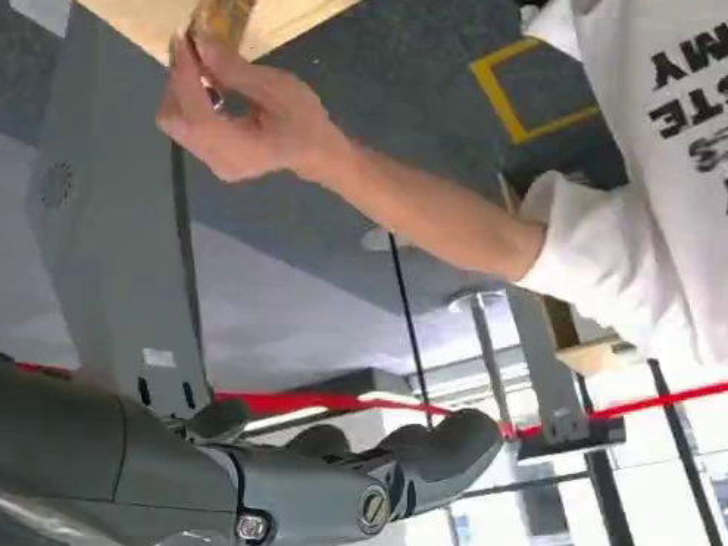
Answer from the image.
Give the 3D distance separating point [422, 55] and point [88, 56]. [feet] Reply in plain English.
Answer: The segment joining point [422, 55] and point [88, 56] has a length of 3.3 feet.
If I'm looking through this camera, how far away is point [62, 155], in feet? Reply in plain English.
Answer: The camera sees point [62, 155] at a depth of 3.8 feet.
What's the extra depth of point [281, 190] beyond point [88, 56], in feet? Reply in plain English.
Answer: In this image, point [281, 190] is behind point [88, 56] by roughly 3.9 feet.
